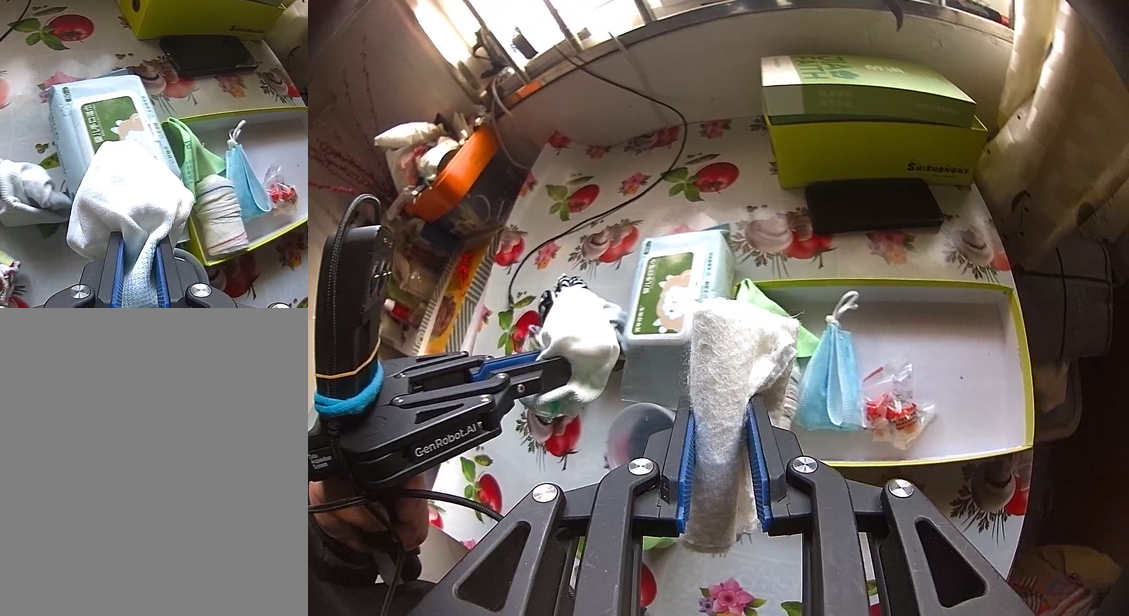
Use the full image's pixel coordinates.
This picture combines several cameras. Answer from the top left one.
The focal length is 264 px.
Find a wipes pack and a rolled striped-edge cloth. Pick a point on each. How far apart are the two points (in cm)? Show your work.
Wipes pack: pixel (104, 117), depth ≈ 22.2 cm
Rolled striped-edge cloth: pixel (221, 216), depth ≈ 24.0 cm
Offset across the image ≈ 14.1 cm
Depth offset = 24.0 - 22.2 = 1.8 cm
Total distance = √(offset across the image² + depth offset²) = √(14.1² + 1.8²) = 14.2 cm
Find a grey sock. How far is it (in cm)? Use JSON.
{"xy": [22, 192], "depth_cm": 20.5}
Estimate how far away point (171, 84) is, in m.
0.338
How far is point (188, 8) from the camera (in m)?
0.317
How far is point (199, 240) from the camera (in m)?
0.251
